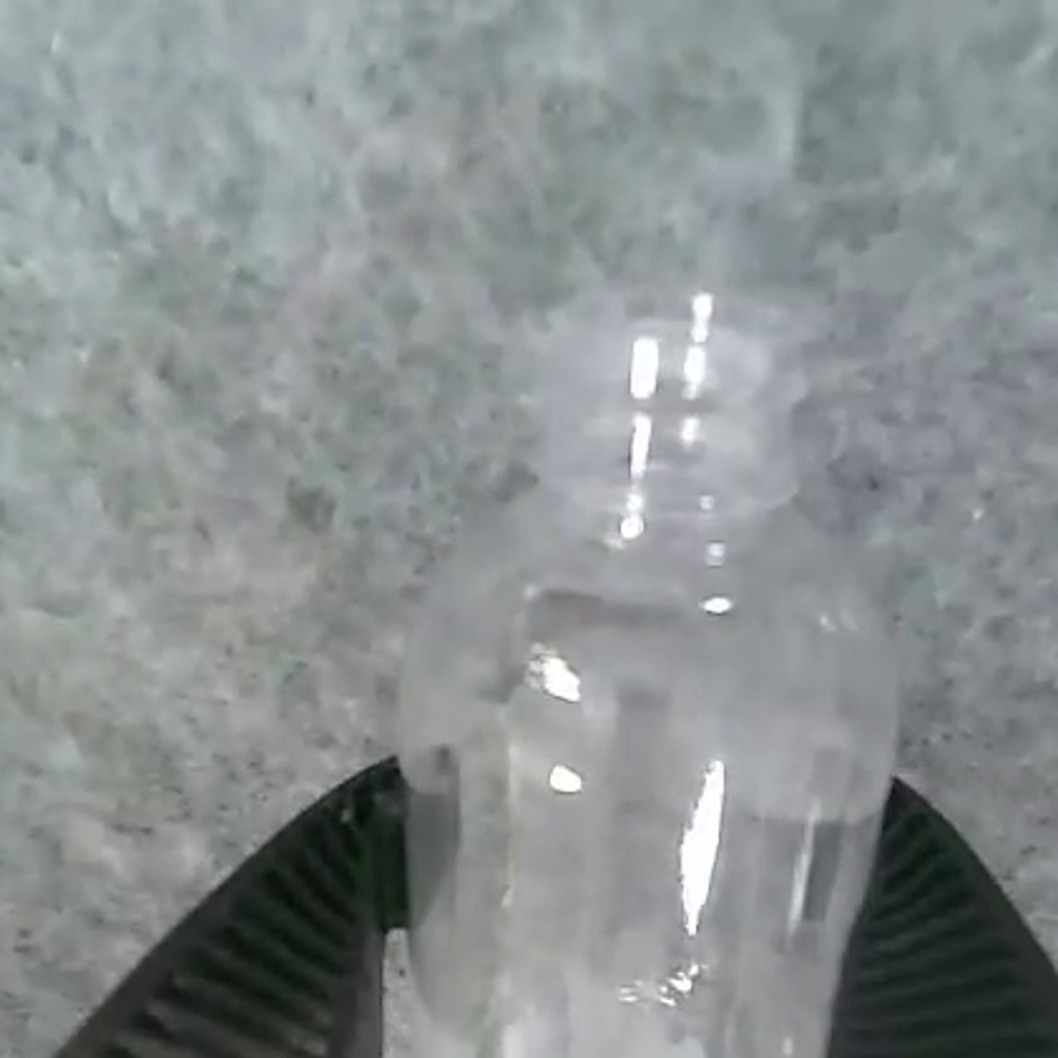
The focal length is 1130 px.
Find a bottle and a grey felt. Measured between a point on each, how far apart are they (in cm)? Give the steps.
Bottle: pixel (649, 672), depth ≈ 11.6 cm
Grey felt: pixel (159, 290), depth ≈ 11.0 cm
Gap in the image plane ≈ 6.0 cm
Depth gap = 11.6 - 11.0 = 0.6 cm
Straight-line distance = sqrt(gap in the image plane^2 + depth gap^2) = sqrt(6.0^2 + 0.6^2) = 6.0 cm
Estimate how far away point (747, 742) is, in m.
0.118
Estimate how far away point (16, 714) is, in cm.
13.0
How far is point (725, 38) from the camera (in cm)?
9.9
